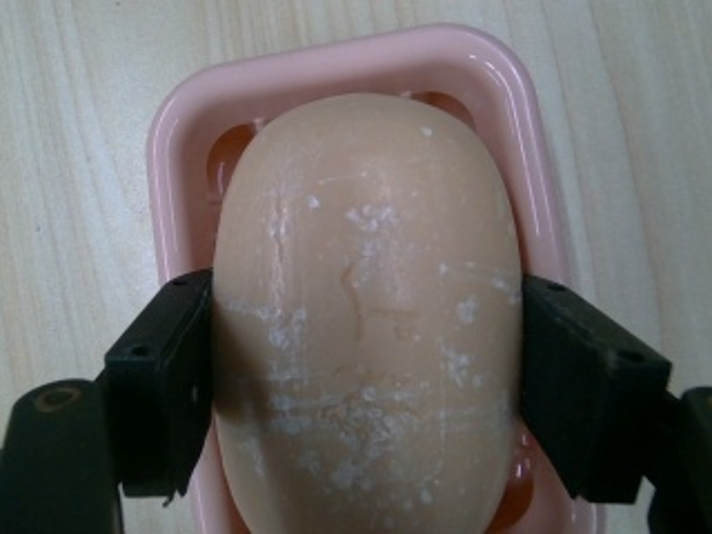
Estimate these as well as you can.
**Question:** Is the camera closer to the beige oval soap bar at (366,301) than to the pink soap dish at (176,134)? Write 1 for yes and 0 for no.
**Answer:** 1

**Question:** Which sits further from the lens, the spot at (459,341) or the spot at (36,90)?
**Answer:** The spot at (36,90)

**Question:** What's the range from the camera to the spot at (557,299)? Measure in m.
**Answer:** 0.083 m

**Question:** Can you tell me whether the spot at (383,110) or the spot at (12,210) is closer to the camera?
**Answer:** The spot at (383,110)

**Question:** please estimate depth for the spot at (312,417)
Measure in m.
**Answer:** 0.074 m

**Question:** I need to know: is the spot at (368,437) over 0.05 m from the camera? Write 1 for yes and 0 for no.
**Answer:** 1

**Question:** How far from the spot at (557,299) is the pink soap dish at (176,134)? Measure in m.
**Answer:** 0.082 m

